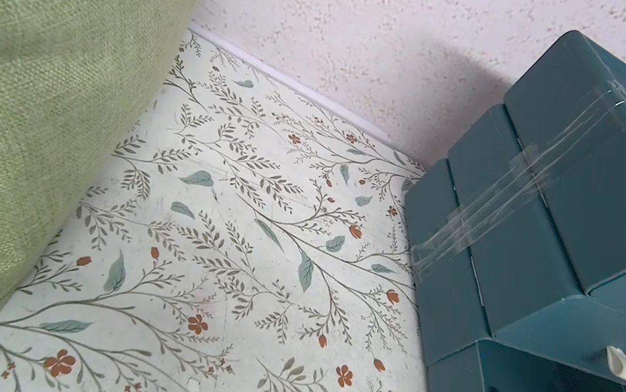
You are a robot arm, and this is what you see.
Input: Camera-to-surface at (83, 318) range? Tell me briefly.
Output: Estimated at 244 mm.
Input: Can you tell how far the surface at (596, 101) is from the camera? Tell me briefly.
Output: Somewhere near 303 mm.
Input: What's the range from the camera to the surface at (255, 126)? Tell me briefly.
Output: Depth: 443 mm.
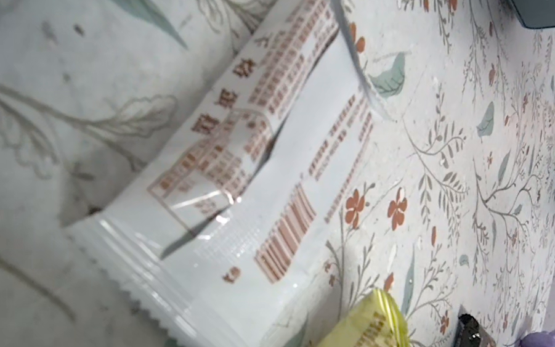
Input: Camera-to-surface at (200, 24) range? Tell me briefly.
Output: Estimated at 87 mm.
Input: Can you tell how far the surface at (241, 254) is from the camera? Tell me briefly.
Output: Somewhere near 82 mm.
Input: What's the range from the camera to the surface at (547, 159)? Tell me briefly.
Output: Depth: 431 mm.
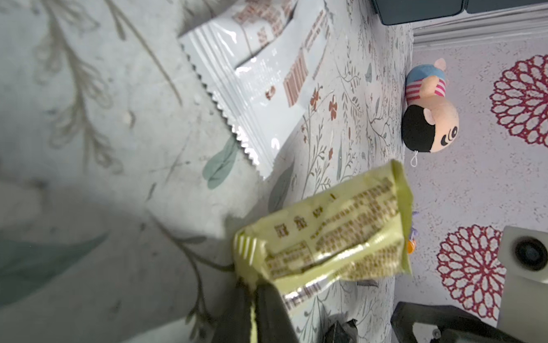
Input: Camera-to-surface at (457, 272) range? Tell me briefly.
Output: Estimated at 634 mm.
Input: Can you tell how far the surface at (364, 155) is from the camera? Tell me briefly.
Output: Somewhere near 281 mm.
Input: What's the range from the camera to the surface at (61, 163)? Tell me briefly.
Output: Depth: 49 mm.
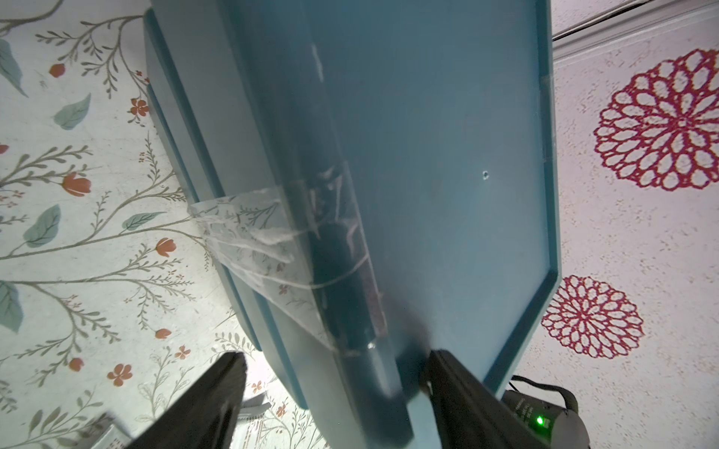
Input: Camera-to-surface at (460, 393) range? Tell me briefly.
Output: Estimated at 76 mm.
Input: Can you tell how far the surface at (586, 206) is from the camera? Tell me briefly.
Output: Somewhere near 521 mm.
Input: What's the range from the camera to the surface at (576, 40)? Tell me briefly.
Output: Depth: 474 mm.
